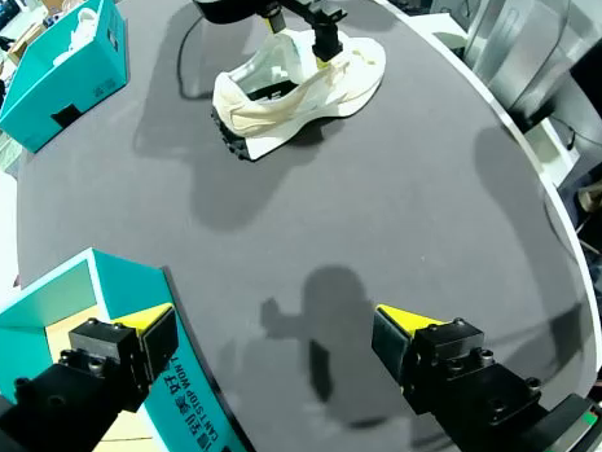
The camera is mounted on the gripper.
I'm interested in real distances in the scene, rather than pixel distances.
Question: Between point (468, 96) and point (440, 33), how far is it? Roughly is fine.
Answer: I get 0.67 metres.

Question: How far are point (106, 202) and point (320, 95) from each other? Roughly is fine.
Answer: Just about 0.36 metres.

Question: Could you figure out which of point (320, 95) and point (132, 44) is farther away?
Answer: Point (132, 44), it's more distant.

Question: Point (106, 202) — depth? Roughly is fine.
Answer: Roughly 0.35 metres.

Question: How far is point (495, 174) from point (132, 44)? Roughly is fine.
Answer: Just about 0.82 metres.

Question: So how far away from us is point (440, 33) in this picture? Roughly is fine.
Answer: I'd estimate 0.77 metres.

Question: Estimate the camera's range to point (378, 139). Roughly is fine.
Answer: Estimated at 0.37 metres.

